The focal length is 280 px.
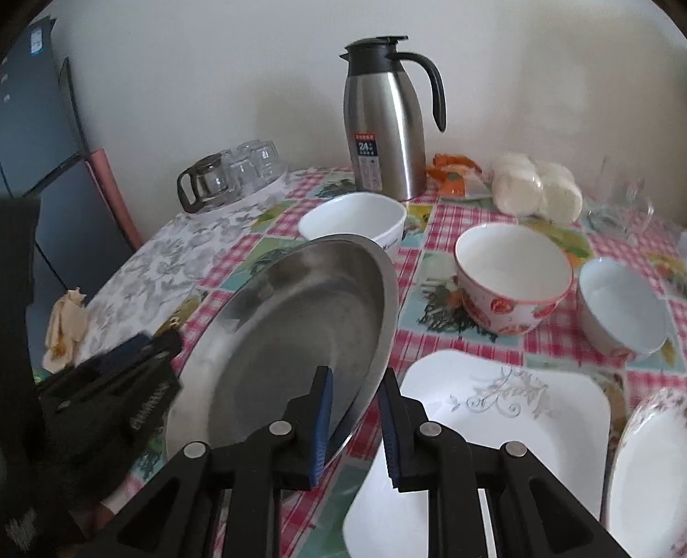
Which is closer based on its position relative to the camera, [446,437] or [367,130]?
[446,437]

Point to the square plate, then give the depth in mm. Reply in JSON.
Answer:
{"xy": [508, 436], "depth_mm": 155}

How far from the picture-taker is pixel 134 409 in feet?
0.231

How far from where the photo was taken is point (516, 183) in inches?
12.83

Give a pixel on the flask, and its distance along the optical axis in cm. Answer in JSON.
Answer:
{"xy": [383, 123], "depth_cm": 37.2}

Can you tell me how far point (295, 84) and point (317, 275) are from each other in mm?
584

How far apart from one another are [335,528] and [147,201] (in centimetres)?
143.4

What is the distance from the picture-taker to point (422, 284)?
29.6cm

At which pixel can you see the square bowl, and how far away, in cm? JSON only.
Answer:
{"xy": [356, 220], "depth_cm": 35.5}

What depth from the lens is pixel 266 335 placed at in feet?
0.627

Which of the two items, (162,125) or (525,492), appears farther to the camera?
(162,125)

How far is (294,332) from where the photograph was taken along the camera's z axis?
0.182 m

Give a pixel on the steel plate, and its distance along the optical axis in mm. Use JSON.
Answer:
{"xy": [296, 326], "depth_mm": 186}

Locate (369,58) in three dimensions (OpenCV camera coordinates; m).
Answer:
(0.034, -0.325, 0.321)

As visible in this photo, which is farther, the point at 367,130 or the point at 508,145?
the point at 508,145

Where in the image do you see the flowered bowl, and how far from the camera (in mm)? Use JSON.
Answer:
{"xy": [515, 277], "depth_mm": 258}

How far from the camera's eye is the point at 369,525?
118mm

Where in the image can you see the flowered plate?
[664,478]

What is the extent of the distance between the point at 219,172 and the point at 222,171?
0.033 feet

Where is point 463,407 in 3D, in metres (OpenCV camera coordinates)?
(0.089, 0.094, 0.179)

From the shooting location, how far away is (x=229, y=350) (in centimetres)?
19.5

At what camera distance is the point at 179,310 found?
34.3 cm

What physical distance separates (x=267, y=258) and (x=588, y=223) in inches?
20.20
